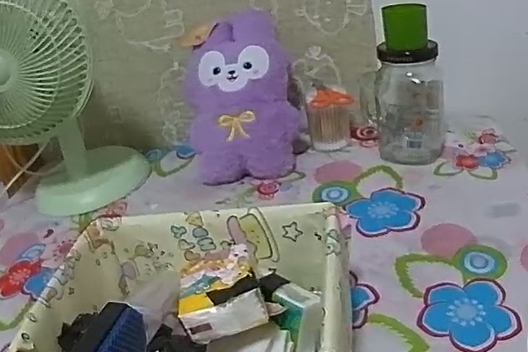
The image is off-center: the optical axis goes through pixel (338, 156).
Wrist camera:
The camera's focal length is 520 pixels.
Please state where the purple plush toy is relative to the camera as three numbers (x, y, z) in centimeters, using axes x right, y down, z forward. -10.7, -5.0, 59.8
